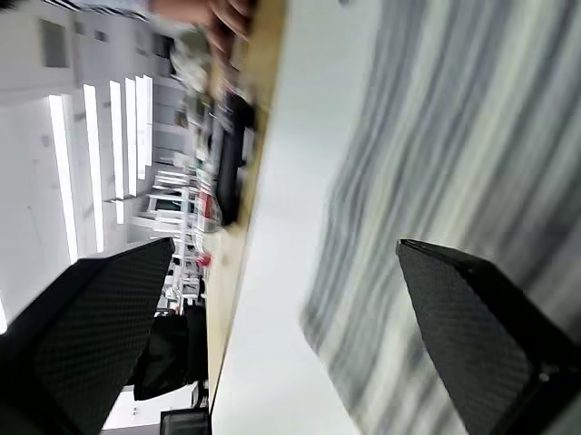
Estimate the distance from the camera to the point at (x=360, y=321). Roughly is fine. 14 centimetres
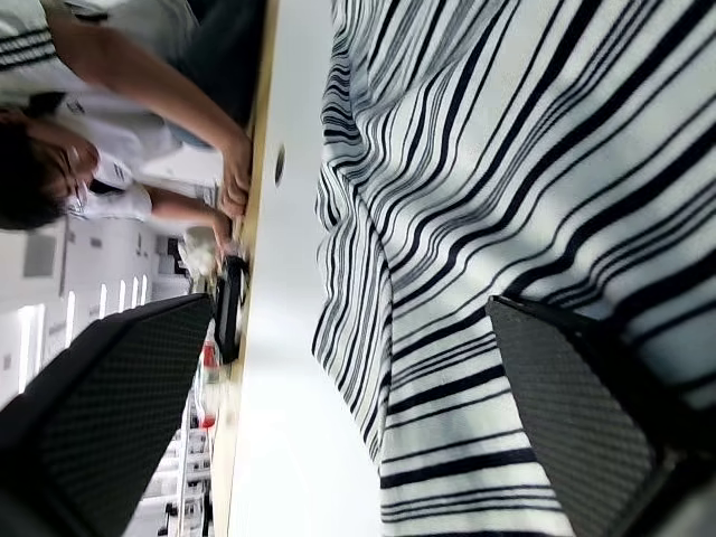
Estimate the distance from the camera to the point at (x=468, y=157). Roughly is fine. 10 centimetres
